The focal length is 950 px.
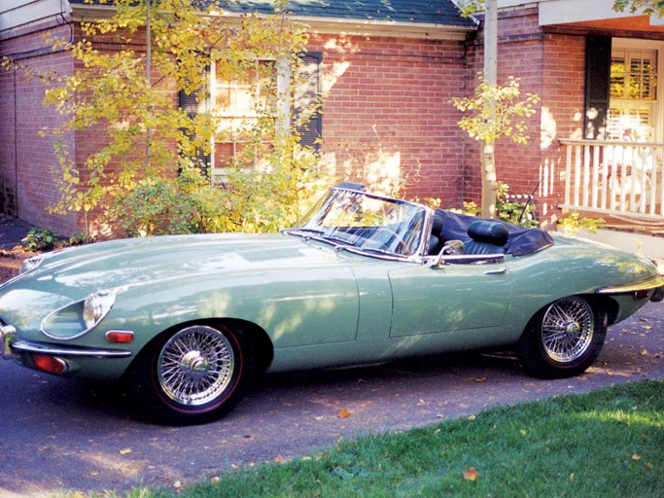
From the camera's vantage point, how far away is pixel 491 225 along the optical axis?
6602 mm

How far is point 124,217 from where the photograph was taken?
12.0 meters

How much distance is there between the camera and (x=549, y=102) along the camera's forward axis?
44.6 feet

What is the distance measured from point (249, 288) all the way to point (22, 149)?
1039cm

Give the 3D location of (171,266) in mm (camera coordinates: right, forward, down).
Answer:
(-979, 5785, 104)

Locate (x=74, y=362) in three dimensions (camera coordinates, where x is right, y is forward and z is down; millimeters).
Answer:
(-1423, 5238, 626)

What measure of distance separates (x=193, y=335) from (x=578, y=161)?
9.09 m

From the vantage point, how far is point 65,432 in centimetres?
546

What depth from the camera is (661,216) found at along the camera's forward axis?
39.8 ft

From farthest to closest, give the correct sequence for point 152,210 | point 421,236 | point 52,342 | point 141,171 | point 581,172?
point 581,172 > point 141,171 > point 152,210 > point 421,236 > point 52,342

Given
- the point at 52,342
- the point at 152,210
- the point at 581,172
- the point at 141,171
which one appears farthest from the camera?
the point at 581,172

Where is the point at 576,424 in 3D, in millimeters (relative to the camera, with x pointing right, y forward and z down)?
(1426, 5520, 1021)

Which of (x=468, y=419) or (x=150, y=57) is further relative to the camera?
(x=150, y=57)

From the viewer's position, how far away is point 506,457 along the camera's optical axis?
493 cm

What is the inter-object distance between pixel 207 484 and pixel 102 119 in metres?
8.48

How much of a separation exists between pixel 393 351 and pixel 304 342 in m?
0.67

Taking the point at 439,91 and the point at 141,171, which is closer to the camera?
the point at 141,171

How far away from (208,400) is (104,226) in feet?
24.2

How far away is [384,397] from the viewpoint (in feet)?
20.8

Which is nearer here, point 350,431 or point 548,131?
point 350,431

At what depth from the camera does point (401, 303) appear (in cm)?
607

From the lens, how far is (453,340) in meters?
6.36

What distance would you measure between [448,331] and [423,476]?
1.73 metres
